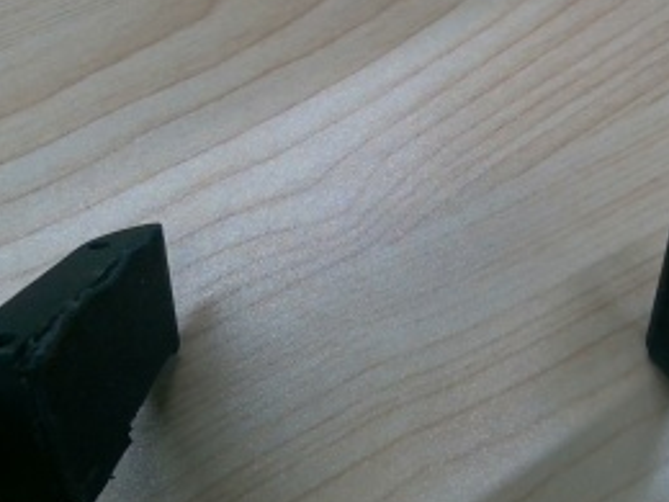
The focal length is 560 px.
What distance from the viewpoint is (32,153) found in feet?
0.402

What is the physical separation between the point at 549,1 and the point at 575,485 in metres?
0.111

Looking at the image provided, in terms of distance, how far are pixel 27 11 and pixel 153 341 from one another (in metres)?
0.100

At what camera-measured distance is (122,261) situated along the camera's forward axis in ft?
0.262

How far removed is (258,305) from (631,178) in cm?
8.1

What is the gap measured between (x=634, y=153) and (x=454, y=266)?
4.9cm

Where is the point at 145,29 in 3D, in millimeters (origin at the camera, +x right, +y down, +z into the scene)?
(-44, -52, 135)

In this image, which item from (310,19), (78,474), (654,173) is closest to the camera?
(78,474)

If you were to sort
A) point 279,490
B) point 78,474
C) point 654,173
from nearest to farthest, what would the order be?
point 78,474
point 279,490
point 654,173

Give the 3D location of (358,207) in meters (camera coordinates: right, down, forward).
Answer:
(0.005, -0.009, 0.113)

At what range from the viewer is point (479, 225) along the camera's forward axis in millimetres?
110

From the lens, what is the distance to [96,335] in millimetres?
73

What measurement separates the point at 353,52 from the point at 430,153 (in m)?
0.032

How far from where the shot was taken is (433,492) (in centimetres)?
9.0

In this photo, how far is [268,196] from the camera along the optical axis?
0.115m

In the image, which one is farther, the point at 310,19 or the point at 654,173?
the point at 310,19

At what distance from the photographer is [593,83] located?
124 mm

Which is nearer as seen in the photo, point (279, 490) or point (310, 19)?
point (279, 490)

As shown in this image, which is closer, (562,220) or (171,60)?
(562,220)

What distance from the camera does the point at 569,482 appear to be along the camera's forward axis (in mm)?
90

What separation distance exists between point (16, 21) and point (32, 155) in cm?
4.0

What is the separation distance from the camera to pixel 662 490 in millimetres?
88

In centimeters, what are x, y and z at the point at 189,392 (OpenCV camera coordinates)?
(-2.5, 2.5, 10.0)
